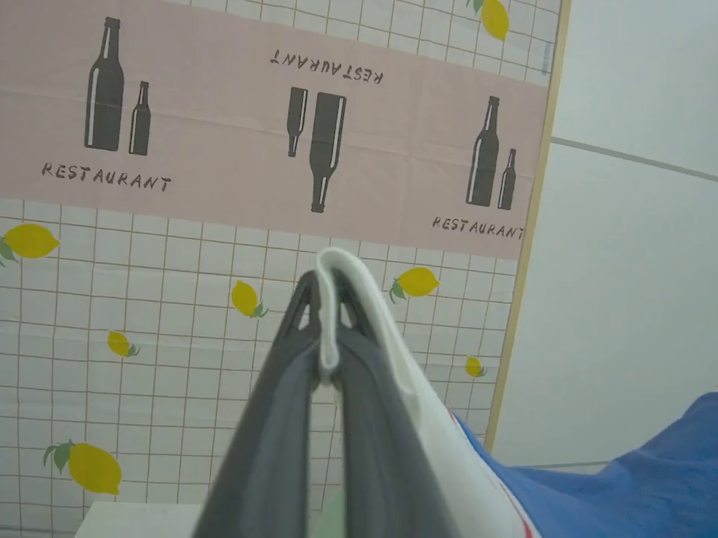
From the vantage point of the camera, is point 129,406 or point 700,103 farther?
point 700,103

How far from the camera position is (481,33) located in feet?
1.955

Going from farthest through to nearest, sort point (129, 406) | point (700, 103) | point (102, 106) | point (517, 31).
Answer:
point (700, 103) → point (517, 31) → point (129, 406) → point (102, 106)

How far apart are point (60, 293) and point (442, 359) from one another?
0.618m

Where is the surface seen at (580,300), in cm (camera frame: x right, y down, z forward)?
(54.3, 7.5, 97.3)

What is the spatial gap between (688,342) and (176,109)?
1.413 metres

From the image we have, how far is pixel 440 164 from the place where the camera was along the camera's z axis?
0.613 meters

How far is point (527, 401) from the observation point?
97.2cm

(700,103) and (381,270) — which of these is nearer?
(381,270)

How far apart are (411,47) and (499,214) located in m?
0.310

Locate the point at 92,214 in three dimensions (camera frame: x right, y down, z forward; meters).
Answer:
(-0.379, -0.078, 0.469)

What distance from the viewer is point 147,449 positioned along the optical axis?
544 millimetres

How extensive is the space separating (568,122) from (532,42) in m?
0.327

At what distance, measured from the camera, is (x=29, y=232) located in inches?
17.62

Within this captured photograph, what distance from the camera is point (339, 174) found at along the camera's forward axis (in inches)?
22.30

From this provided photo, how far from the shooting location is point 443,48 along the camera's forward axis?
58.2cm

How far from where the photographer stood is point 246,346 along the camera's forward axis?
22.25 inches
